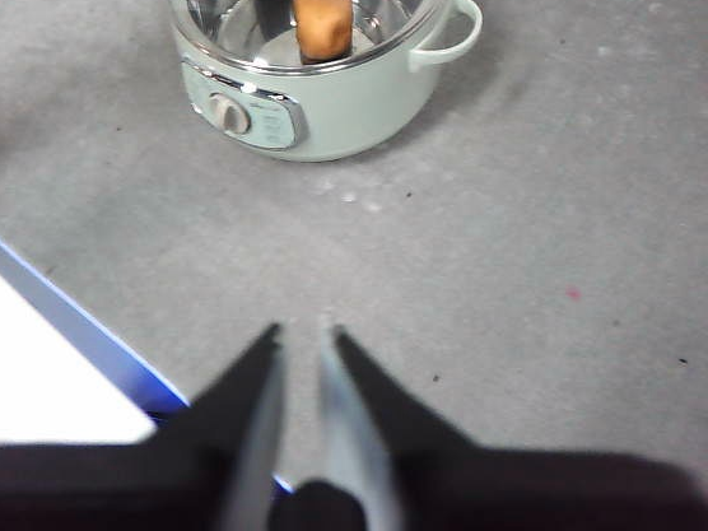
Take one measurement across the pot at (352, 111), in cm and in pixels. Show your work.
Actual span ~ 23.7 cm
Edges: (176, 41), (476, 41)
Apparent span = 476 - 176 = 300 px
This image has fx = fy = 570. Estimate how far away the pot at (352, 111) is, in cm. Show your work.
Distance = focal length * actual span / apparent span = 570 * 23.7 / 300 = 45.0 cm
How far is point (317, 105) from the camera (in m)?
0.450
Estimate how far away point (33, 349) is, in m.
0.486
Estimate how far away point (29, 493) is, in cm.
5.2
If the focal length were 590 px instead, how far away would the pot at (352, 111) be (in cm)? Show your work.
Distance = focal length * actual span / apparent span = 590 * 23.7 / 300 = 46.6 cm
